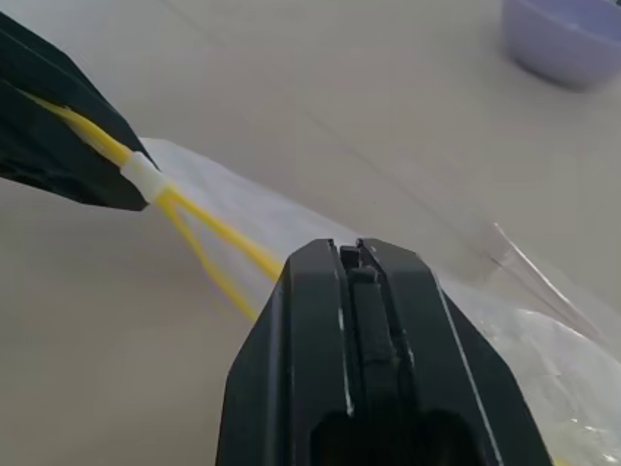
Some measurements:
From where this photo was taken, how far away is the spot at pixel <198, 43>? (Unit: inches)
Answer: 15
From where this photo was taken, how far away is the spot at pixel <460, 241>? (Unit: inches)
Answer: 12
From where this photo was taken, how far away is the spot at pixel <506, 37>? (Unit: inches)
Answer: 20
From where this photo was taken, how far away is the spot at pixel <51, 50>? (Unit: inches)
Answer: 6
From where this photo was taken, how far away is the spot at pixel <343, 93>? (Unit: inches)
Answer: 15
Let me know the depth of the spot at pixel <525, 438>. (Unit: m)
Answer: 0.06
